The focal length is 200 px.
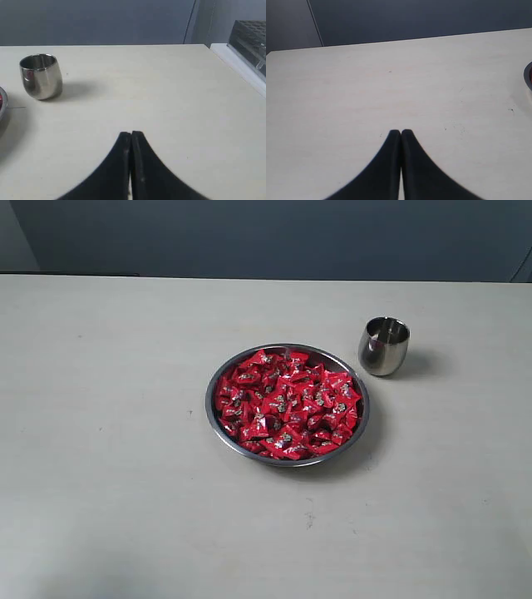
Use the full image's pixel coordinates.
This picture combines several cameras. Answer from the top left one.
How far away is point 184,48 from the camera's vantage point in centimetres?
66.3

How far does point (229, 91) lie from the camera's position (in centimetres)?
47.8

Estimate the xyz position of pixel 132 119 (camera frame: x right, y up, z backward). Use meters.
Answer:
(0.001, -0.053, -0.386)

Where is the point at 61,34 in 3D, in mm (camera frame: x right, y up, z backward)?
(-296, 239, -863)

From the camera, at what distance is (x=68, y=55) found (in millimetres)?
585

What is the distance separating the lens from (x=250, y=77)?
527 millimetres

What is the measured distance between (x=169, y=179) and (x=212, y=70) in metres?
0.53

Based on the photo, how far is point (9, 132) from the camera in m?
0.35

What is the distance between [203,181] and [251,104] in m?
0.24

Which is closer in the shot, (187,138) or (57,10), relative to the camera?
(187,138)

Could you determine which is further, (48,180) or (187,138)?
(187,138)

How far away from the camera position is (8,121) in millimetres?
368

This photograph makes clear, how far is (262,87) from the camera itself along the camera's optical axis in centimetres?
49.1

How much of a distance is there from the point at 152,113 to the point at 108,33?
0.60 m

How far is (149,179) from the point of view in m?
0.07

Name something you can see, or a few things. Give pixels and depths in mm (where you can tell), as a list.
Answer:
- clear rack-like box (251, 39)
- cup (40, 77): 383 mm

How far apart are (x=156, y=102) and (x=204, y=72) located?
197 millimetres

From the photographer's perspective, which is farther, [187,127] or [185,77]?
[185,77]
